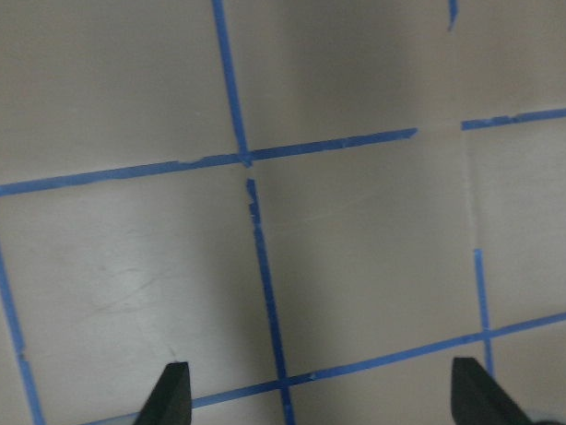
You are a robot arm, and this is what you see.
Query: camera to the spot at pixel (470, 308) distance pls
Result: 46 cm.
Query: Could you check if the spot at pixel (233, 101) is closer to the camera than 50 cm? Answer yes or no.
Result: Yes.
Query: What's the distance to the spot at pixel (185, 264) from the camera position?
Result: 44 cm.
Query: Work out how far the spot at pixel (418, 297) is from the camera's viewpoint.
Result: 46 cm.
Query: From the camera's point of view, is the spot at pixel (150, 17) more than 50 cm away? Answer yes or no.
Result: No.
